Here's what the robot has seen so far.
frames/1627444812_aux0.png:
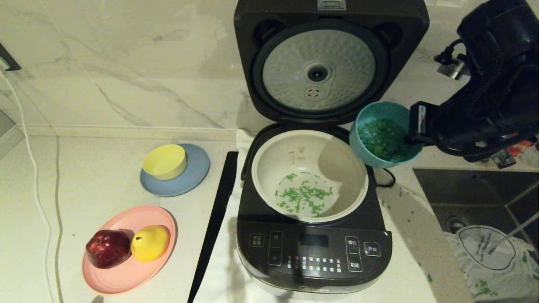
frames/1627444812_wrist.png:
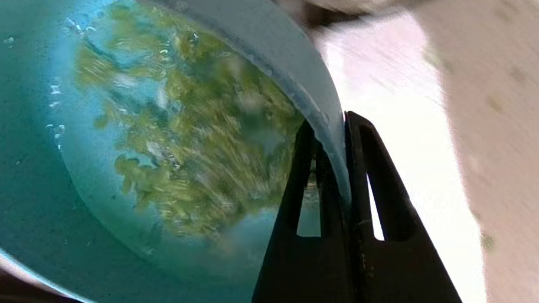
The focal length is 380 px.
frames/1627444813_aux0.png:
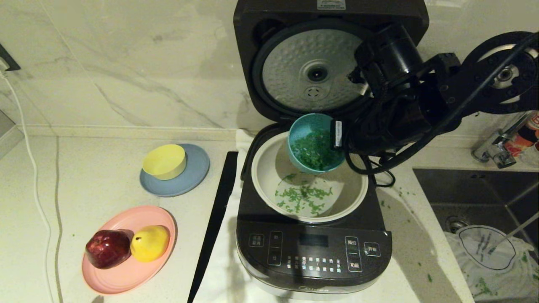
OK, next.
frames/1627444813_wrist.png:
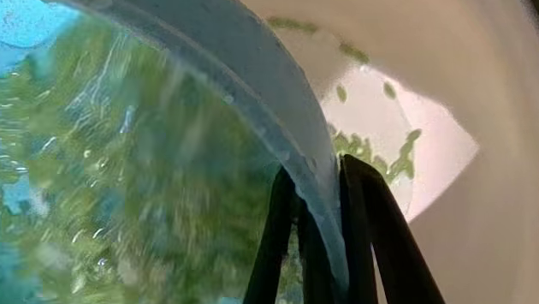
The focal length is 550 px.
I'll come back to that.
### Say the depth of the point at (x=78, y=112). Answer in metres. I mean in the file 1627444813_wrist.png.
0.149

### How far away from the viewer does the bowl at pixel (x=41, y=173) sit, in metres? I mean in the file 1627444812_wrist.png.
0.161

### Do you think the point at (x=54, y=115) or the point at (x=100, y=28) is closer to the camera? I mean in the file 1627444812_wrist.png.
point at (x=100, y=28)

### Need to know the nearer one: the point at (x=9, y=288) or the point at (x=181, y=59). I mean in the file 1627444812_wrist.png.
point at (x=181, y=59)

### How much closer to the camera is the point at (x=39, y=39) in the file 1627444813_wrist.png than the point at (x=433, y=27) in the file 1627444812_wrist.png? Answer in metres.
0.188

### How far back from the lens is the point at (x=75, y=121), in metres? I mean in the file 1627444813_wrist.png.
0.150

